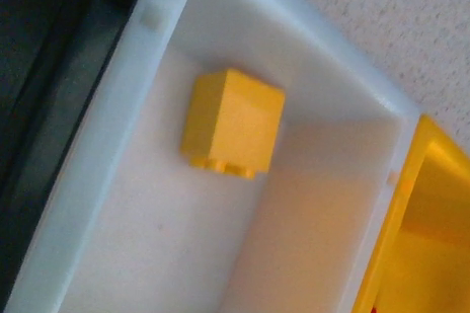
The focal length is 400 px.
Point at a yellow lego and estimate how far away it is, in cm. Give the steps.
Pixel: (236, 108)
Endpoints: (221, 172), (243, 74)
Apparent size = sqrt((243 - 221)^2 + (172 - 74)^2) = 100 px
Real size ≈ 4.3 cm
Depth = focal length * real size / apparent size = 400 * 4.3 / 100 = 17.2 cm
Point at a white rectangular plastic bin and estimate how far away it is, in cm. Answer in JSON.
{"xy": [148, 239], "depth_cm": 18.7}
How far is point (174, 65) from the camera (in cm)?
18.1
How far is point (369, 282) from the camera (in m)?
0.168
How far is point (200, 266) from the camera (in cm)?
20.7
